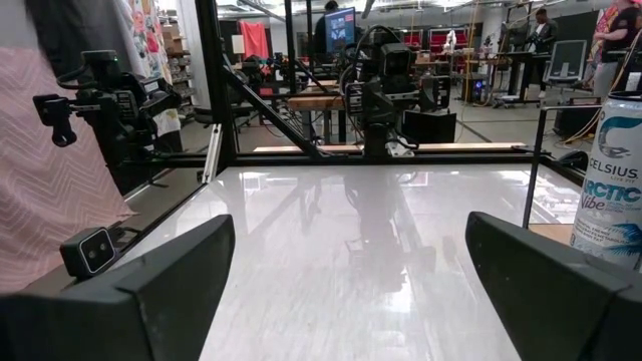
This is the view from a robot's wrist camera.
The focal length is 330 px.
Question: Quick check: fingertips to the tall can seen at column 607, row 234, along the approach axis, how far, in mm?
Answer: 160 mm ahead.

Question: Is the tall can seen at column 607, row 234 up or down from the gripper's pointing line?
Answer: The gripper should go down.

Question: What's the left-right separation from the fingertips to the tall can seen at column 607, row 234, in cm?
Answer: Something like 25 cm right.

